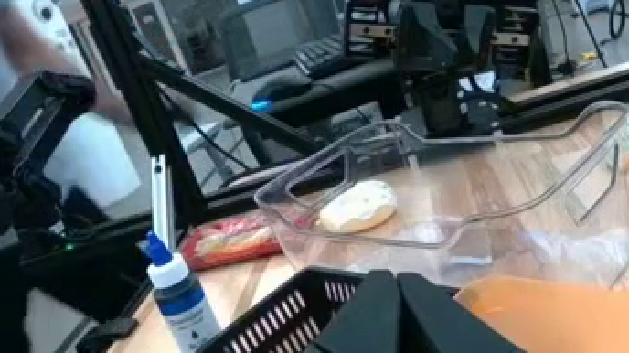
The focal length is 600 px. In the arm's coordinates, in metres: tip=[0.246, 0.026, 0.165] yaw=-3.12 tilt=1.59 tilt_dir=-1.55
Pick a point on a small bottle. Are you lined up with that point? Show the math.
Small bottle: pixel (180, 293)
Where the gripper would land if it went straight down: below the picture
Error right in the picture ≈ -0.176 m
Error up in the picture ≈ 0.292 m
Picture right, in the arm's axes = (cos(yaw), sin(yaw)) = (cos(-3.12), sin(-3.12)) = (-1.000, -0.022)
Picture up, in the arm's axes = (-sin(yaw), cos(yaw)) = (0.022, -1.000)
Move = error right × picture right + error up × picture up = -0.176 × (-1.000, -0.022) + 0.292 × (0.022, -1.000) = (0.182, -0.288) m
Target = tip + move = (0.246, 0.026) + (0.182, -0.288) = (0.428, -0.262) m
Distance to move = √(0.182² + (-0.288)²) = 0.341 m
Lined up (within 0.02 m)? 0.341 ≥ 0.02, so no
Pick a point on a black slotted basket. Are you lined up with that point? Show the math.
Black slotted basket: pixel (253, 350)
Where the gripper would land if it went straight down: below the picture
Error right in the picture ≈ -0.128 m
Error up in the picture ≈ 0.256 m
Picture right, in the arm's axes = (cos(yaw), sin(yaw)) = (cos(-3.12), sin(-3.12)) = (-1.000, -0.022)
Picture up, in the arm's axes = (-sin(yaw), cos(yaw)) = (0.022, -1.000)
Move = error right × picture right + error up × picture up = -0.128 × (-1.000, -0.022) + 0.256 × (0.022, -1.000) = (0.134, -0.253) m
Target = tip + move = (0.246, 0.026) + (0.134, -0.253) = (0.380, -0.227) m
Distance to move = √(0.134² + (-0.253)²) = 0.286 m
Lined up (within 0.02 m)? 0.286 ≥ 0.02, so no
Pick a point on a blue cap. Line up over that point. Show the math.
Blue cap: pixel (159, 255)
Where the gripper would land if it went straight down: below the picture
Error right in the picture ≈ -0.182 m
Error up in the picture ≈ 0.302 m
Picture right, in the arm's axes = (cos(yaw), sin(yaw)) = (cos(-3.12), sin(-3.12)) = (-1.000, -0.022)
Picture up, in the arm's axes = (-sin(yaw), cos(yaw)) = (0.022, -1.000)
Move = error right × picture right + error up × picture up = -0.182 × (-1.000, -0.022) + 0.302 × (0.022, -1.000) = (0.189, -0.298) m
Target = tip + move = (0.246, 0.026) + (0.189, -0.298) = (0.435, -0.272) m
Distance to move = √(0.189² + (-0.298)²) = 0.353 m
Lined up already (within 0.02 m)? 0.353 ≥ 0.02, so no
